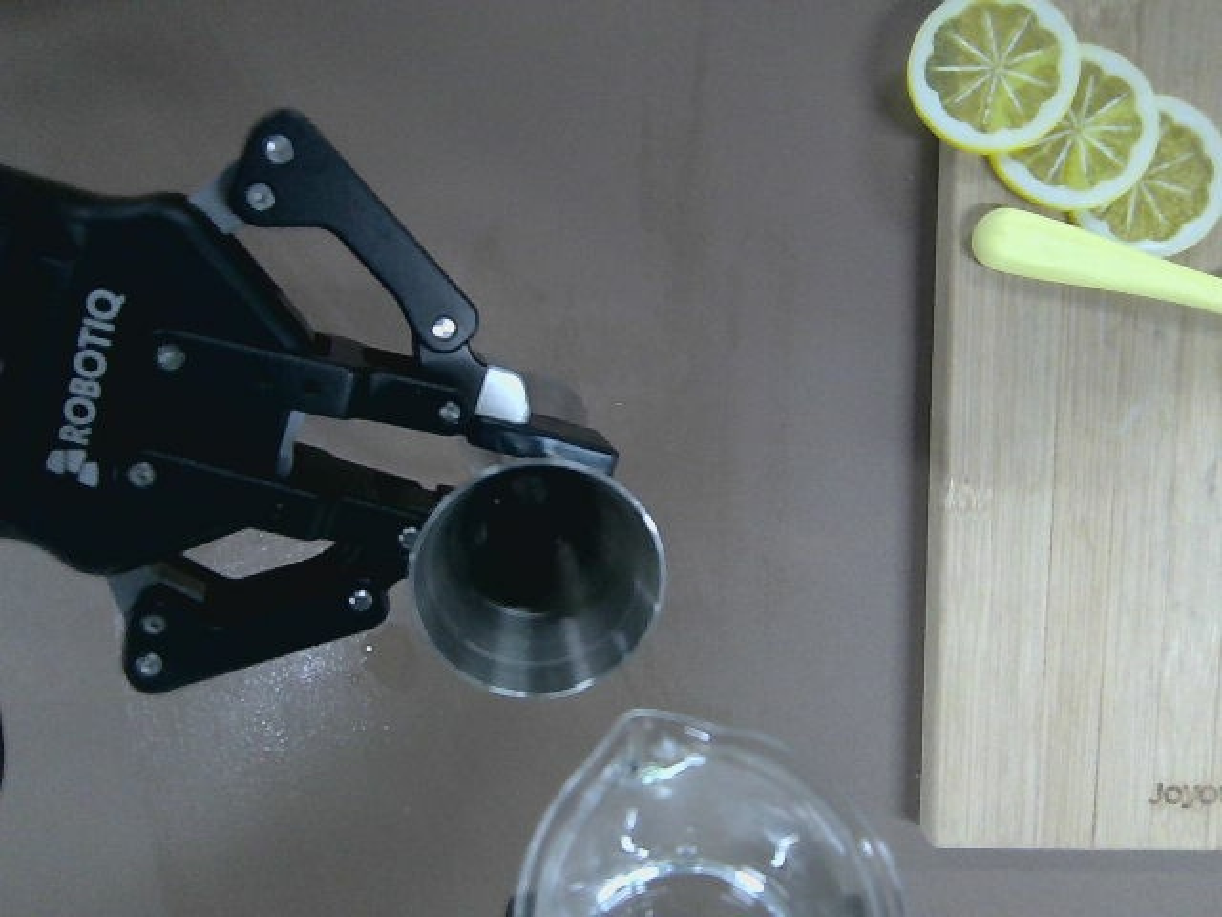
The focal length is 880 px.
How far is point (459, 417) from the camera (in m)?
0.200
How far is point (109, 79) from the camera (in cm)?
34.6
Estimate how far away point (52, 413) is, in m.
0.176
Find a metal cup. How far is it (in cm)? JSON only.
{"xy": [506, 606], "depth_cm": 18.8}
